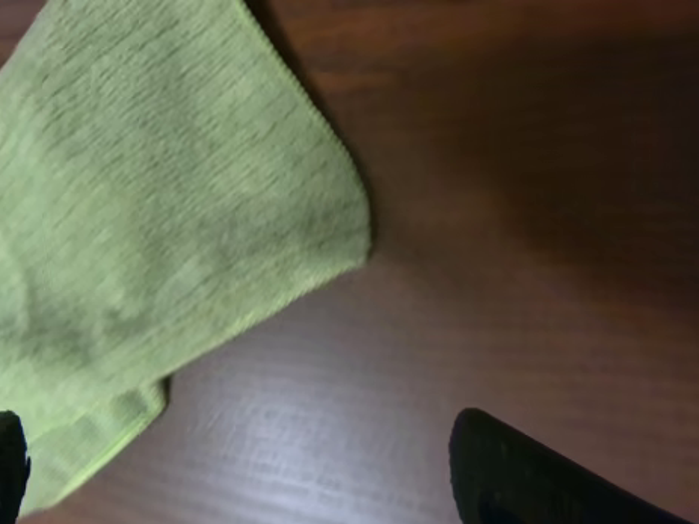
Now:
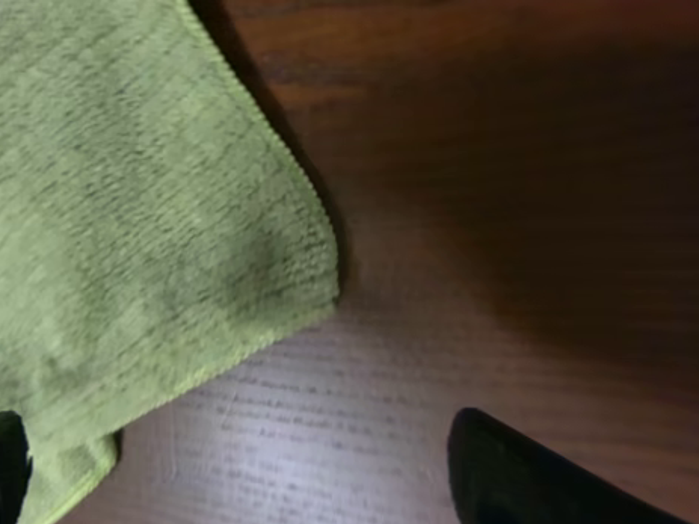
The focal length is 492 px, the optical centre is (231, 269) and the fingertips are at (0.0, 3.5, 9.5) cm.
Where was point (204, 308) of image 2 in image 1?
[253, 260]
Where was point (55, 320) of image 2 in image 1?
[117, 277]
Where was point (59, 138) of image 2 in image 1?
[127, 117]
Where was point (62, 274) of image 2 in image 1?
[126, 235]
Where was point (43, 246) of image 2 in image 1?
[108, 212]
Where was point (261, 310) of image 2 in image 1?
[304, 259]
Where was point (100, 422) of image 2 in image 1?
[156, 364]
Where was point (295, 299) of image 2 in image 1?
[333, 249]
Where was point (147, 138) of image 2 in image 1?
[204, 116]
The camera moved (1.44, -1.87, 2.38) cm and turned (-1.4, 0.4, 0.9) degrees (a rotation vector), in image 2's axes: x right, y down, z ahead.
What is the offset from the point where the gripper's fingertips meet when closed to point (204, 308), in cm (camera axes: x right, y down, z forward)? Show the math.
Match in image 1: (253, 260)
Lens distortion: small
Without the rotation = (253, 260) rotated by (1.4, -0.4, -0.9) degrees = (249, 248)
Disparity in y = 248 - 308 = -60 px
Pixels from centre = 248 - 269 = -21 px
Depth = (focal length × move down - pixels from centre × move ahead) / disparity = (492 × (-1.87) - (-21) × 2.38) / (-60) = (-920.04 - (-49.98)) / (-60) = -870.06 / (-60) = 14.5 cm
Right of the camera = (x - centre x) × depth / focal length = (204 - 231) × 14.5 / 492 = -0.8 cm
Down from the camera = (y - centre y) × depth / focal length = (308 - 269) × 14.5 / 492 = 1.1 cm
Offset = (right, down, depth) - fingertips = (-0.8, 1.1, 14.5) - (0.0, 3.5, 9.5) = (-0.8, -2.4, 5.0) cm
Between the fingers? no
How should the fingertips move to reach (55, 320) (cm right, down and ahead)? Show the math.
Match in image 1: (117, 277)
Lens distortion: small
Without the rotation = (117, 277) rotated by (1.4, -0.4, -0.9) degrees = (113, 267)
Disparity in x = 113 - 55 = 58 px
Pixels from centre = 113 - 231 = -118 px
Depth = (focal length × move right - pixels from centre × move ahead) / disparity = (492 × 1.44 - (-118) × 2.38) / 58 = (708.48 - (-280.84)) / 58 = 989.32 / 58 = 17.1 cm
Right of the camera = (x - centre x) × depth / focal length = (55 - 231) × 17.1 / 492 = -6.1 cm
Down from the camera = (y - centre y) × depth / focal length = (320 - 269) × 17.1 / 492 = 1.8 cm
Offset = (right, down, depth) - fingertips = (-6.1, 1.8, 17.1) - (0.0, 3.5, 9.5) = (-6.1, -1.7, 7.6) cm
Between the fingers? no
